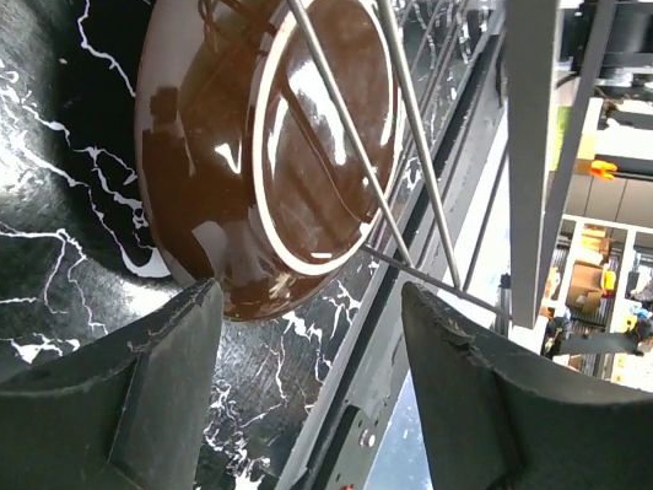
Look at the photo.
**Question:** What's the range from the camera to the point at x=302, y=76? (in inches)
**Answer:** 5.8 in

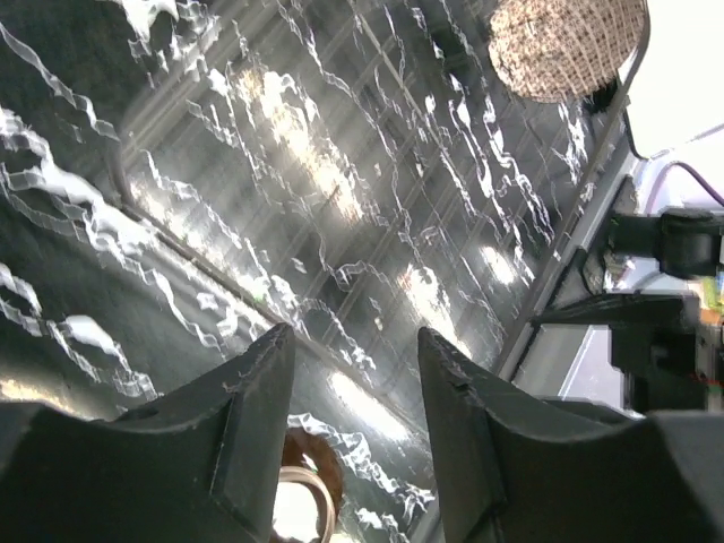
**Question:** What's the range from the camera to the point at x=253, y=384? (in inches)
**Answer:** 3.6 in

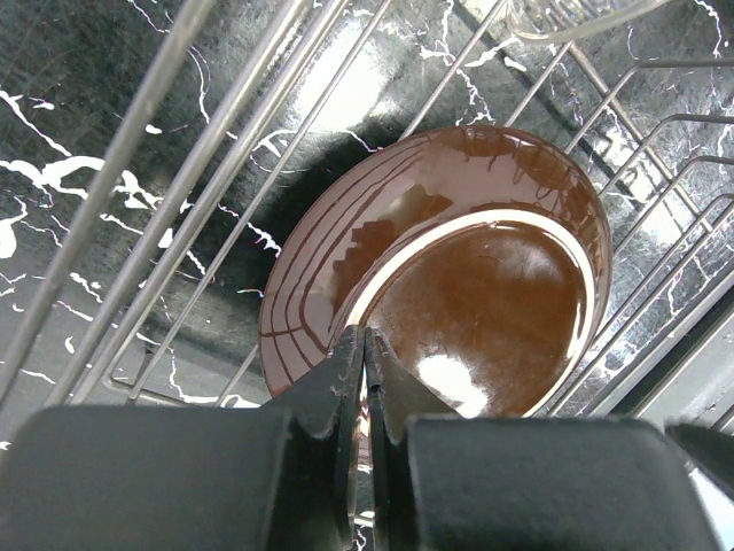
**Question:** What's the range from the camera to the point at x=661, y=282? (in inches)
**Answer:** 10.3 in

